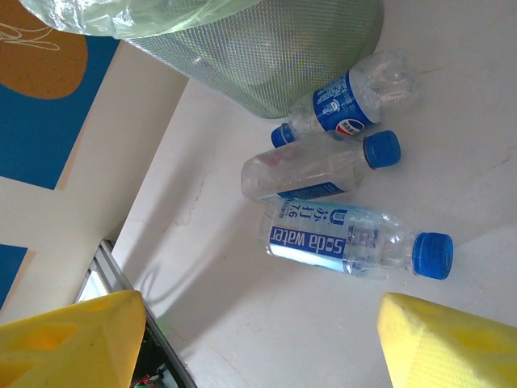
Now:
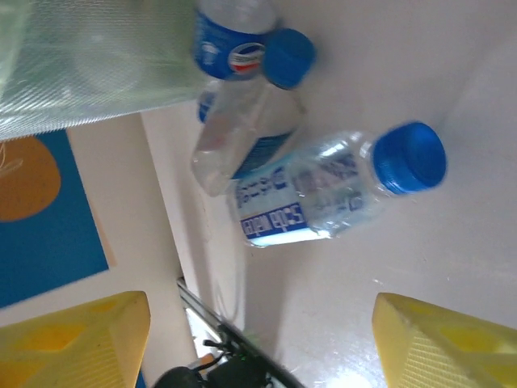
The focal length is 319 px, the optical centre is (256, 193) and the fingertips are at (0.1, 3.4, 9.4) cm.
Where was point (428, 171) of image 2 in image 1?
[444, 269]
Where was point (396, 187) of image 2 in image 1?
[418, 268]
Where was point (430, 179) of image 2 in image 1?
[443, 275]
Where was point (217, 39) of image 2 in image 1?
[344, 103]
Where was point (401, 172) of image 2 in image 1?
[432, 262]
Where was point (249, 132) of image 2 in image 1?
[326, 174]
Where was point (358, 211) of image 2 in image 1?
[382, 267]
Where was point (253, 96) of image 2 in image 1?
[346, 155]
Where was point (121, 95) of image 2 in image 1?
[237, 82]
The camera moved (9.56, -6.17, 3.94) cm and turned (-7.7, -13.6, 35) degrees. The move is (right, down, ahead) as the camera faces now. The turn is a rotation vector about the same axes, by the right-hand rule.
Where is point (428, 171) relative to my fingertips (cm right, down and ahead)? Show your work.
Match in image 1: (444, 269)
Lens distortion: small
Without the rotation = (444, 269) rotated by (7.7, 13.6, -35) degrees = (560, 67)
Disparity in x = 560 - 428 = 132 px
Pixels from centre = 560 - 256 = 304 px
Depth = (focal length * move right - pixels from centre * move ahead) / disparity = (319 * 9.56 - 304 * 3.94) / 132 = (3049.64 - 1197.76) / 132 = 1851.88 / 132 = 14.0 cm
Right of the camera = (x - centre x) * depth / focal length = (428 - 256) * 14.0 / 319 = 7.5 cm
Down from the camera = (y - centre y) * depth / focal length = (171 - 193) * 14.0 / 319 = -1.0 cm
From the fingertips = (right, down, depth) - fingertips = (7.5, -1.0, 14.0) - (0.1, 3.4, 9.4) = (7.4, -4.4, 4.6) cm
Is that point where the fingertips would close? no
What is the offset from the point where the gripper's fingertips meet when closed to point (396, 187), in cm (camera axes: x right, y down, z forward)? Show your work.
Match in image 1: (418, 268)
Lens distortion: small
Without the rotation = (418, 268) rotated by (7.7, 13.6, -35) degrees = (528, 86)
Disparity in x = 528 - 396 = 132 px
Pixels from centre = 528 - 256 = 272 px
Depth = (focal length * move right - pixels from centre * move ahead) / disparity = (319 * 9.56 - 272 * 3.94) / 132 = (3049.64 - 1071.68) / 132 = 1977.96 / 132 = 15.0 cm
Right of the camera = (x - centre x) * depth / focal length = (396 - 256) * 15.0 / 319 = 6.6 cm
Down from the camera = (y - centre y) * depth / focal length = (187 - 193) * 15.0 / 319 = -0.3 cm
From the fingertips = (right, down, depth) - fingertips = (6.6, -0.3, 15.0) - (0.1, 3.4, 9.4) = (6.5, -3.7, 5.6) cm
Is that point where the fingertips would close? no
